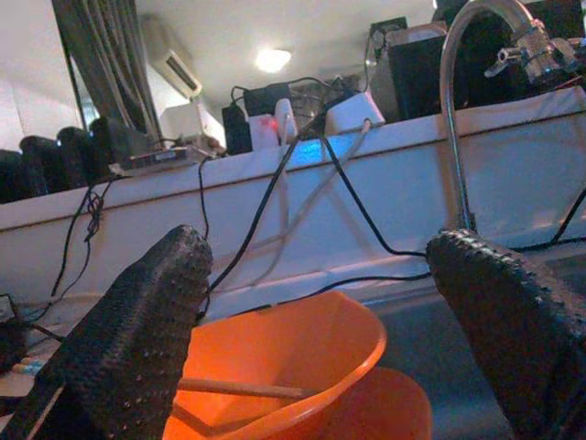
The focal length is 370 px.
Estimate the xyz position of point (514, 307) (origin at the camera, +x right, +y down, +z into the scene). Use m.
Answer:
(0.040, 0.015, 0.068)

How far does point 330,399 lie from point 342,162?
0.41 meters

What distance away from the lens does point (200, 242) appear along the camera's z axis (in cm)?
9.8

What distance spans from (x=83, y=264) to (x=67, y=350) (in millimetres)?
585

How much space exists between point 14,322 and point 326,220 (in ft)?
1.59

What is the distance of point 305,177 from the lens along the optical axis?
553 mm

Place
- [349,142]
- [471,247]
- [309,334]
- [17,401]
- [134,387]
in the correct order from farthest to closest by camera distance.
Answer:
[349,142] > [17,401] > [309,334] > [471,247] > [134,387]

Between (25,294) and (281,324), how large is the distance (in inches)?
18.56

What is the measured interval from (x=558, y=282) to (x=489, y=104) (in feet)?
2.10

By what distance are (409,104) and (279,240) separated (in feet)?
1.10

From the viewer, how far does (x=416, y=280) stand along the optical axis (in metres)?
0.54

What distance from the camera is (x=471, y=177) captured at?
0.55 meters

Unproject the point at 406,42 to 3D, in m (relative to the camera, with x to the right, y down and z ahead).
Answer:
(0.193, -0.316, 0.641)

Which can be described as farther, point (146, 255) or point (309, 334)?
point (309, 334)

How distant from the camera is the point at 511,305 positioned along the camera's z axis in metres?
0.07

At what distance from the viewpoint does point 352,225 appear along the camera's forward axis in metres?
0.57

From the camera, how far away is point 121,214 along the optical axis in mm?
557

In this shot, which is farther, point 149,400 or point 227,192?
point 227,192

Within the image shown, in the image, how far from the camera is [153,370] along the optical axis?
69mm

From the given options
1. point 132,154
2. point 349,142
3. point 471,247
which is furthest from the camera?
point 132,154

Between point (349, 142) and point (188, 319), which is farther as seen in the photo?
point (349, 142)

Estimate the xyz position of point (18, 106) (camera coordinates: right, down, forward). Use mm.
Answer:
(-726, -307, 960)

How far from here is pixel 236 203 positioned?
0.55 m
